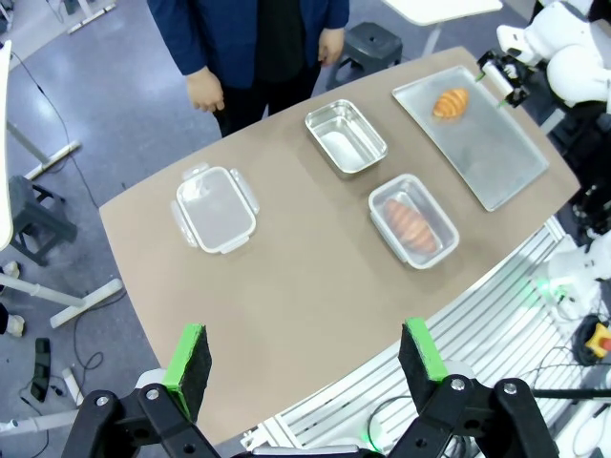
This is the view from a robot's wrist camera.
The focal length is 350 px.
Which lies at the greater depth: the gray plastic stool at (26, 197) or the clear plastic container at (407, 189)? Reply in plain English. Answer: the gray plastic stool
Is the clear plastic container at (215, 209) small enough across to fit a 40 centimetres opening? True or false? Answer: true
